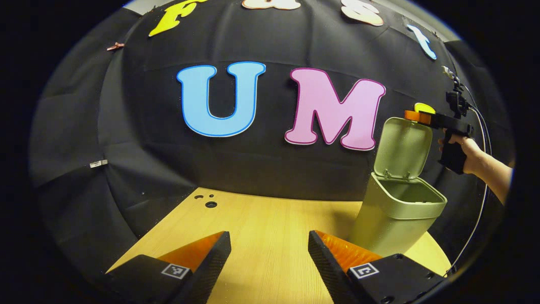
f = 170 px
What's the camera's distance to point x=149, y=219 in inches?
around 22.4 in
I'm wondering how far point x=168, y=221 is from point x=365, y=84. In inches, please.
around 35.4 in
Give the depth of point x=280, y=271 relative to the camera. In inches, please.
around 12.9 in
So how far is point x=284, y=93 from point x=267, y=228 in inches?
around 20.7 in
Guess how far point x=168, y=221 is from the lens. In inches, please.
around 18.4 in
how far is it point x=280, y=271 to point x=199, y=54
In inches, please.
around 32.1 in
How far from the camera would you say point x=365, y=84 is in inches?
around 17.7 in
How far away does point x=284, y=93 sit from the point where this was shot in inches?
around 19.3 in
